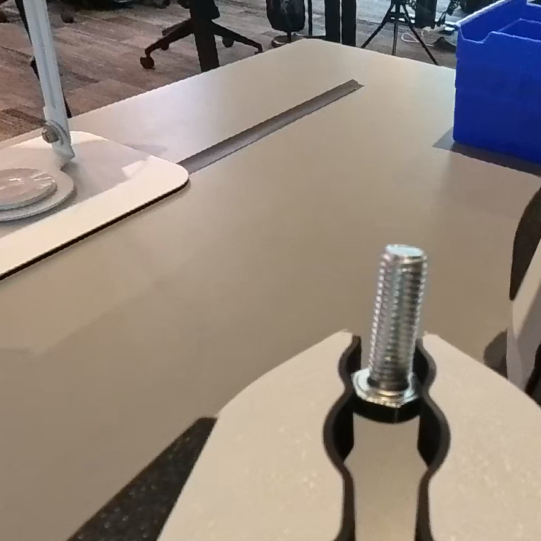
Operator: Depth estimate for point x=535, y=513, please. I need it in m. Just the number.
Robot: 0.063
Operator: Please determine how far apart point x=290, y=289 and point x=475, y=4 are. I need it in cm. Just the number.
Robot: 503.8
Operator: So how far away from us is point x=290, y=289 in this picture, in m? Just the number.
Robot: 0.342
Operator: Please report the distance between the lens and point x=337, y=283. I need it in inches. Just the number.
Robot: 13.5
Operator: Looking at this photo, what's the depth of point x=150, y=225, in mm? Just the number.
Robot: 423
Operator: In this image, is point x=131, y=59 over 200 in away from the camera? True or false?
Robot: false
